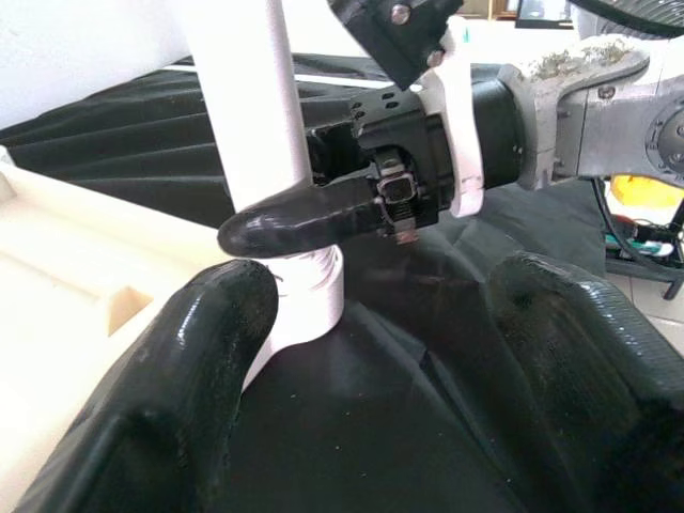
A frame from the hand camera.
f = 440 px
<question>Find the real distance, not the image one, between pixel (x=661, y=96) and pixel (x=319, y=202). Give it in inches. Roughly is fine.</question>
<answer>They're about 5 in apart.</answer>
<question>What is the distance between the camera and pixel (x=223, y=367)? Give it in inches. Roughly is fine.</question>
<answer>Looks like 3 in.</answer>
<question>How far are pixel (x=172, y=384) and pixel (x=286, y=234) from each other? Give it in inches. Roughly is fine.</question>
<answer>Straight line: 5 in.</answer>
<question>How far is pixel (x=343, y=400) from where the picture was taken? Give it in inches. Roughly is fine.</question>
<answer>It's 8 in away.</answer>
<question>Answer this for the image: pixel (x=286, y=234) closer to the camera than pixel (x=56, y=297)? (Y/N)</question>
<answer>Y</answer>
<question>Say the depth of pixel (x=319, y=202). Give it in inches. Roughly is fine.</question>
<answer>Somewhere near 7 in.</answer>
